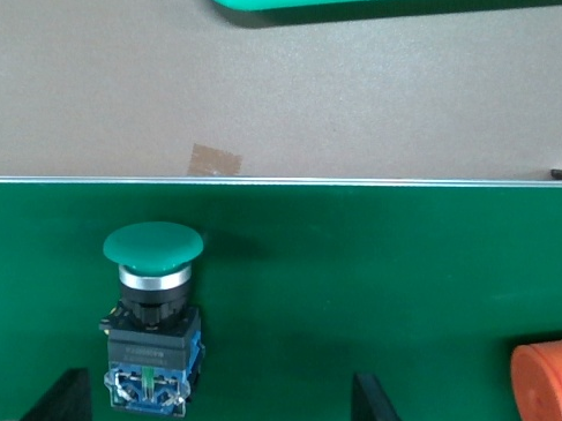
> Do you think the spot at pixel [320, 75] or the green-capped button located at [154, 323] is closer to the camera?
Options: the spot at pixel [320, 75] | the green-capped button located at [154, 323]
the green-capped button located at [154, 323]
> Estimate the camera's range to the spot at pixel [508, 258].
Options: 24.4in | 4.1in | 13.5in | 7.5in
7.5in
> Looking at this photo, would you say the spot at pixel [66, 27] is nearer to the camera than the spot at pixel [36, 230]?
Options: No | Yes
No
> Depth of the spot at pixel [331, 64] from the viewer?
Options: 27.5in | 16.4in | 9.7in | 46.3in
9.7in
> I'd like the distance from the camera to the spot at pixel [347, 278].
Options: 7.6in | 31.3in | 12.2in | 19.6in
7.6in
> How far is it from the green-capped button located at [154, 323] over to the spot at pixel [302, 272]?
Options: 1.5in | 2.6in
2.6in
